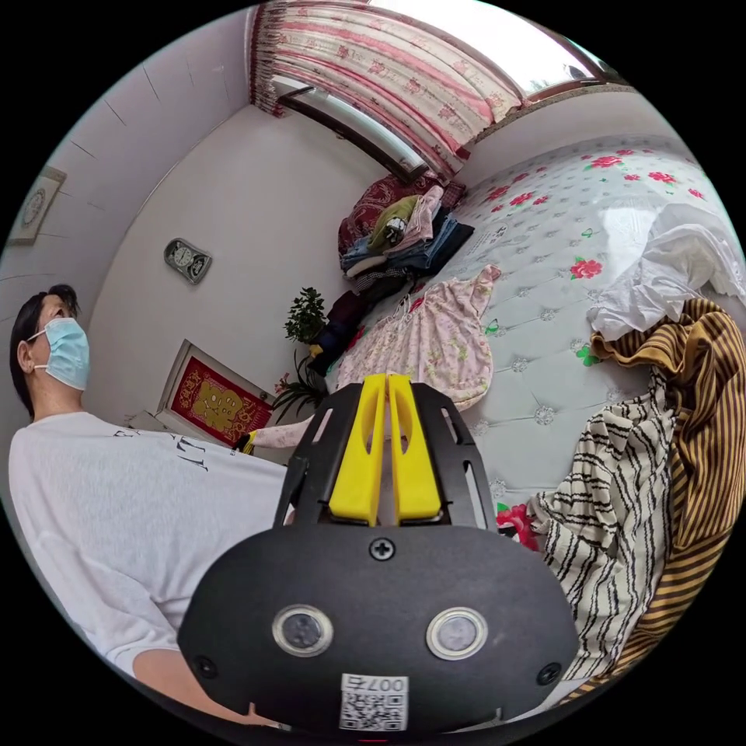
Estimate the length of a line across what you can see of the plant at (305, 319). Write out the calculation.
True size: about 52.2 cm
Edge pixels: (298, 341), (315, 290)
Size in pixels = sqrt((315 - 298)^2 + (341 - 290)^2) = 54 px
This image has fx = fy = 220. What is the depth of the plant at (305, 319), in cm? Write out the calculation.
Distance = focal length * true size / size in pixels = 220 * 52.2 / 54 = 212.7 cm
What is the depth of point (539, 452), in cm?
33.9
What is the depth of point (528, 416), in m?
0.40
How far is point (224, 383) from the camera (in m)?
2.57
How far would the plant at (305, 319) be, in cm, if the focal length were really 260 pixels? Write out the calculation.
Distance = focal length * true size / size in pixels = 260 * 52.2 / 54 = 251.3 cm
